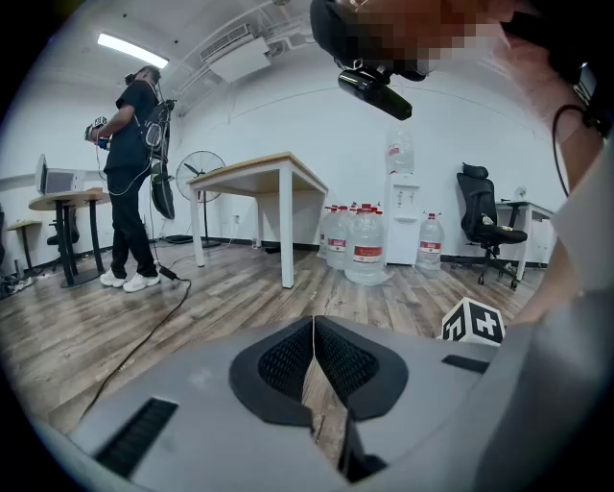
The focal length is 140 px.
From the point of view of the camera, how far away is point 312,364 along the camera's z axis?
1.151 feet

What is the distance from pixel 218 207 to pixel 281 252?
1971 mm

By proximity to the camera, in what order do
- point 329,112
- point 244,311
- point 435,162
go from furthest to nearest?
1. point 329,112
2. point 435,162
3. point 244,311

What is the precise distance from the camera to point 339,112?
1.31 metres

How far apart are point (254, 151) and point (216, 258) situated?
4.837 feet

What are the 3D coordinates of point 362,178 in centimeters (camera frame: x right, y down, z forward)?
(54.2, -70.8, 139.7)

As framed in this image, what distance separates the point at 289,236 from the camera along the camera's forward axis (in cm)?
75.8

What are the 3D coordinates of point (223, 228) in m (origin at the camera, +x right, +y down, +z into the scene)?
(-1.412, -0.276, 2.114)

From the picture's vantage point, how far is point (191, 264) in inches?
43.53

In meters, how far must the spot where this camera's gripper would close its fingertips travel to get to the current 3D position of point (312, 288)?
0.74

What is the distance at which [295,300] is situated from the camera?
0.70m

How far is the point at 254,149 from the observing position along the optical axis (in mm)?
1693

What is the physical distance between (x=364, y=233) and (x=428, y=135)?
1486mm

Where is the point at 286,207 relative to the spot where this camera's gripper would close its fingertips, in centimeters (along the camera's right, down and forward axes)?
(-13.3, -25.0, 61.2)

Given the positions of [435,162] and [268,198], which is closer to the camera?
[435,162]

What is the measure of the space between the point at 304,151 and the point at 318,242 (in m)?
1.09

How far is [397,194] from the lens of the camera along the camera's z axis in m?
1.11

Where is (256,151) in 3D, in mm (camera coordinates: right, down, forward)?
(-731, -1273, 1689)

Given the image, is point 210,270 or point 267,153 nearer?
point 210,270

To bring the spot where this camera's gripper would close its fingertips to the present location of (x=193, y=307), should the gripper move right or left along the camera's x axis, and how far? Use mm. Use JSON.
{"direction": "left", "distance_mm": 577}

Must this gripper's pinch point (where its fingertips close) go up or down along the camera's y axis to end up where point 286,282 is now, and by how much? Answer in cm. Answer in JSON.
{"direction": "down", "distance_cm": 16.3}

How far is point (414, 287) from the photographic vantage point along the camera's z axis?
2.598ft

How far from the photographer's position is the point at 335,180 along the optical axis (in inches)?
58.52

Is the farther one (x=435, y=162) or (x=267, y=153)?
(x=267, y=153)

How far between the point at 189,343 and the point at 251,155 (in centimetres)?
212.5

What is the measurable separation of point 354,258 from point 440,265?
1.10 m

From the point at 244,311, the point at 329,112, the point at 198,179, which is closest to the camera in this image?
the point at 244,311
